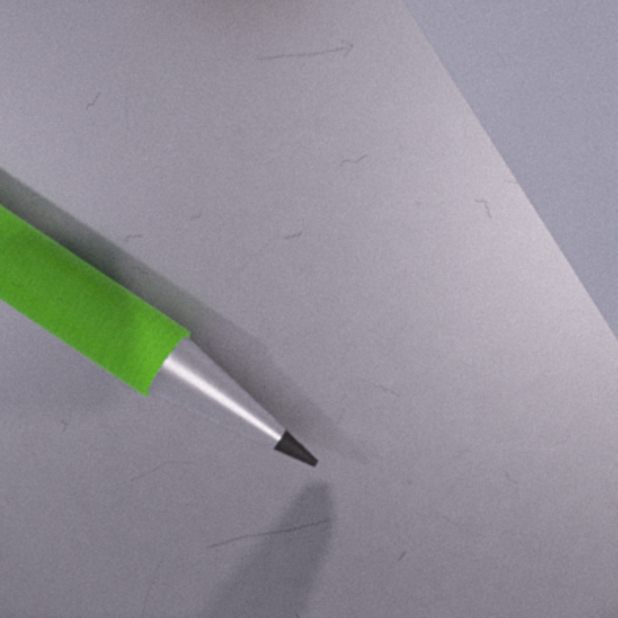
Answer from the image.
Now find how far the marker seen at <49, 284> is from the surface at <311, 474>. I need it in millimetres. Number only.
74

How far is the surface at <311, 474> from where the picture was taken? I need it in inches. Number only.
7.2

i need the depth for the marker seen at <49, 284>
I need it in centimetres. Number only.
16.5

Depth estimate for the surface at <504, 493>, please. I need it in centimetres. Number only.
18.0

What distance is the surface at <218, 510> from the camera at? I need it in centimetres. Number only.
18.5

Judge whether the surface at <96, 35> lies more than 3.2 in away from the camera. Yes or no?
Yes.

